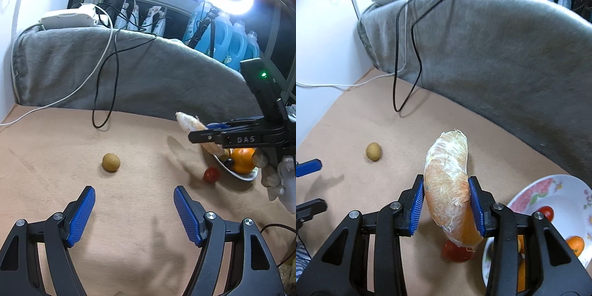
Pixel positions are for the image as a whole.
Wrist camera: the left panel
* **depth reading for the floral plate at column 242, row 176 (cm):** 25.2
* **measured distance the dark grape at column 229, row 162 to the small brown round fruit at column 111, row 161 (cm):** 23.1
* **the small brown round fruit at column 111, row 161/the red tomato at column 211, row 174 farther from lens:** red tomato
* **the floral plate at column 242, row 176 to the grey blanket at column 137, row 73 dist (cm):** 31.0
